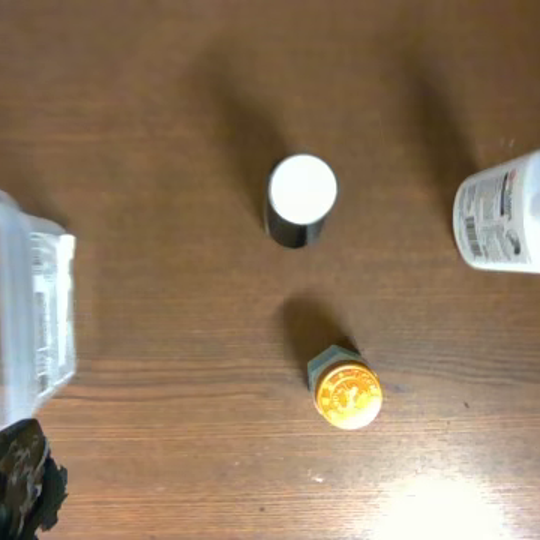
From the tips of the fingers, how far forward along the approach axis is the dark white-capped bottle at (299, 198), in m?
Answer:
0.141 m
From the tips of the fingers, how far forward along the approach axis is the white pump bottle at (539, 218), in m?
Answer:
0.153 m
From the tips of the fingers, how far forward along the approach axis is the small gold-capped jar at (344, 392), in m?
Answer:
0.157 m
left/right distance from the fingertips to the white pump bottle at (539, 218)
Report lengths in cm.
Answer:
right 12.5 cm
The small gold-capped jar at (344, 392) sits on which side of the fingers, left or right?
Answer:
right
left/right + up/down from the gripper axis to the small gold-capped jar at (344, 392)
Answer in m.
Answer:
right 0.037 m, then down 0.112 m
